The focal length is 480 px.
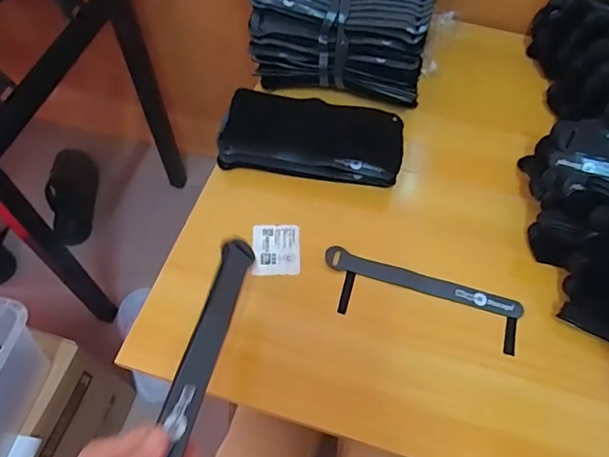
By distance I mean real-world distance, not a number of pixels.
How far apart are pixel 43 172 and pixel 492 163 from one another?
991 mm

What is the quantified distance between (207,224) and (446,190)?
0.28 metres

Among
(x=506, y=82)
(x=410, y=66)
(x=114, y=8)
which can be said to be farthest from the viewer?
(x=114, y=8)

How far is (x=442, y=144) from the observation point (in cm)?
59.6

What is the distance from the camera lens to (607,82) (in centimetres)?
54.3

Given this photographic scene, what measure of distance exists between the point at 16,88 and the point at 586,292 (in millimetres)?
690

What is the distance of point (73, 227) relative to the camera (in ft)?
3.53

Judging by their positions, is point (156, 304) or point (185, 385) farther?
point (156, 304)

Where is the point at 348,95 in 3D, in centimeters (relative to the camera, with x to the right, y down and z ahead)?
(5.6, -17.0, 61.3)

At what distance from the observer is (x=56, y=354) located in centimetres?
65.9

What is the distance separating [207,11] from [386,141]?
1.708ft

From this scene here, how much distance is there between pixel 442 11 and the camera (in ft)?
2.29

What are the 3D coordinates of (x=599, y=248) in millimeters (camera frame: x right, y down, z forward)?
(278, 19, 447)

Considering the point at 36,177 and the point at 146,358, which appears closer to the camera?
the point at 146,358

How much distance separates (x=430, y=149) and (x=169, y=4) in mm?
561

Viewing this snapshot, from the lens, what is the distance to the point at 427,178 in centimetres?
58.6

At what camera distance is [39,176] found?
1.11 metres

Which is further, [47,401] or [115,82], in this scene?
[115,82]

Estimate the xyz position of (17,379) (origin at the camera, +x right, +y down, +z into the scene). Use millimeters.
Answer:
(-328, 172, 553)

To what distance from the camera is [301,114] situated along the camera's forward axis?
533mm

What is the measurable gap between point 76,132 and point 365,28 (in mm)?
872

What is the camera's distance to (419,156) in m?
0.59

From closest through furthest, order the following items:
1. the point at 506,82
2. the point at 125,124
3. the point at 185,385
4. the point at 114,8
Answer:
the point at 185,385 < the point at 506,82 < the point at 114,8 < the point at 125,124
